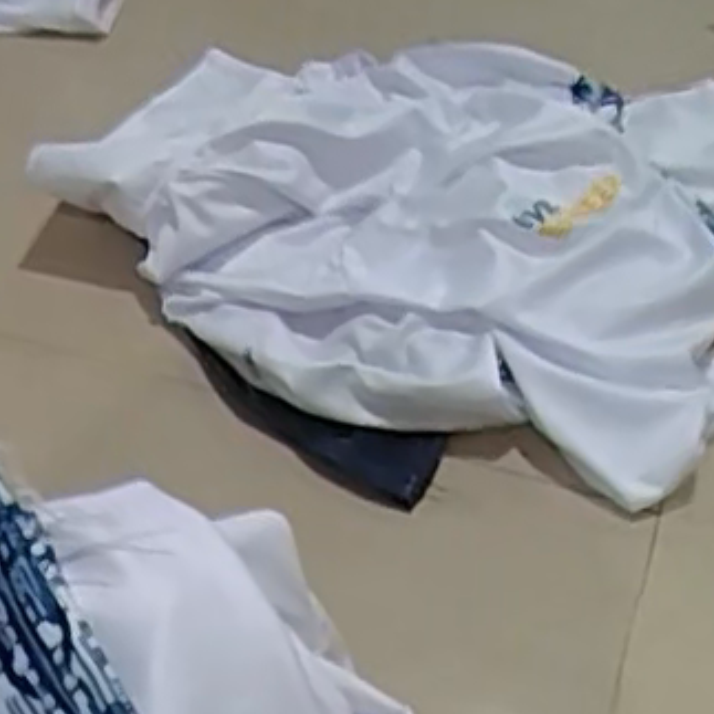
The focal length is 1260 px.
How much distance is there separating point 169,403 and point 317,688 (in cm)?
33.6

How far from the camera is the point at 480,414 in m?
0.716

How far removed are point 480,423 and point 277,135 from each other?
23.3cm

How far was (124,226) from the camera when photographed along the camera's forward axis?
81.3 cm

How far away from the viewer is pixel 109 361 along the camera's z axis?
783 mm

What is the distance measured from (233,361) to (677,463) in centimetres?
26.3

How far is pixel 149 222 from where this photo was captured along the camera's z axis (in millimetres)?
805

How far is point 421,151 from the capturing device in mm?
825

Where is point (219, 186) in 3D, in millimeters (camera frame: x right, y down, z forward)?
(-85, -106, 797)

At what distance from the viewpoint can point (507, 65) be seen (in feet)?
2.869

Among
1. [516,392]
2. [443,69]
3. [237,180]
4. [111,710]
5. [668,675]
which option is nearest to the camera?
[111,710]

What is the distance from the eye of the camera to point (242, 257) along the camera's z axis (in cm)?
79.8

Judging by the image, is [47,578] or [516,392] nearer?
[47,578]

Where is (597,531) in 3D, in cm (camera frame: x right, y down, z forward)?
(13.1, 9.5, 67.8)

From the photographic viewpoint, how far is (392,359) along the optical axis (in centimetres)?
73.9

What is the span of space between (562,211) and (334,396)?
0.183 metres

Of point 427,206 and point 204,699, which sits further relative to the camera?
point 427,206

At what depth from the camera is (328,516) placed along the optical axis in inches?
26.77

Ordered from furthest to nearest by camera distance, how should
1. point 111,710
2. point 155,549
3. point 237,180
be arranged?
1. point 237,180
2. point 155,549
3. point 111,710

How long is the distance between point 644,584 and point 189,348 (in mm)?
306

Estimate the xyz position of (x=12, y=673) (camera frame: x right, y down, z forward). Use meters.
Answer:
(-0.111, 0.101, 0.404)

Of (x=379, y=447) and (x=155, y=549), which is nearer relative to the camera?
(x=155, y=549)

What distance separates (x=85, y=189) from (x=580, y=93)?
32.8 centimetres
